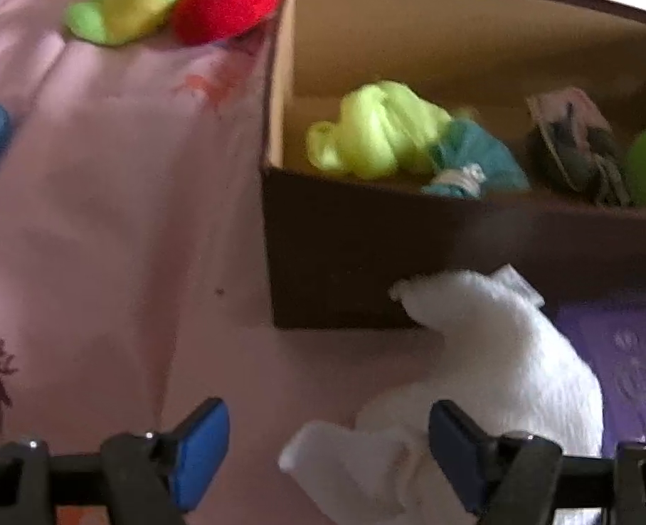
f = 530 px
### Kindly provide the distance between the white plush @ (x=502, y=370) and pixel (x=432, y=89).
26.8 centimetres.

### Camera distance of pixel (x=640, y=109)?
37.4 centimetres.

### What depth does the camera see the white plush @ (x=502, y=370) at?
16.4 centimetres.

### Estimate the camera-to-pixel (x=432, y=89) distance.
37.5 centimetres.

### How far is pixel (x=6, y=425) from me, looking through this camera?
26.6 centimetres.

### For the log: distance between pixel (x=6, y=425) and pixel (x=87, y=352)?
7.5 centimetres.

